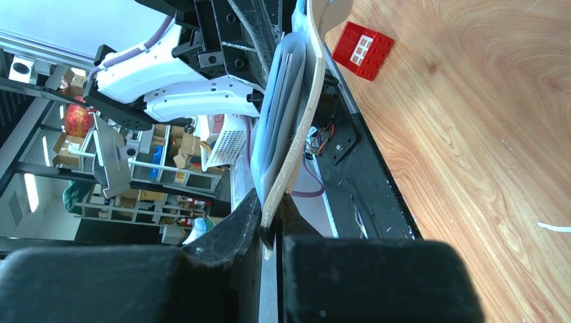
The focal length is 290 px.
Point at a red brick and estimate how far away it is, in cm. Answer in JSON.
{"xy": [363, 48], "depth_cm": 41.7}
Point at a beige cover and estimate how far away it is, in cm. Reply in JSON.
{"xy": [306, 101], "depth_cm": 11.4}
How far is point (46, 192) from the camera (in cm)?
429.6
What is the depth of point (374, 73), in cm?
42.7
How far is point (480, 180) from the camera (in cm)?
26.7
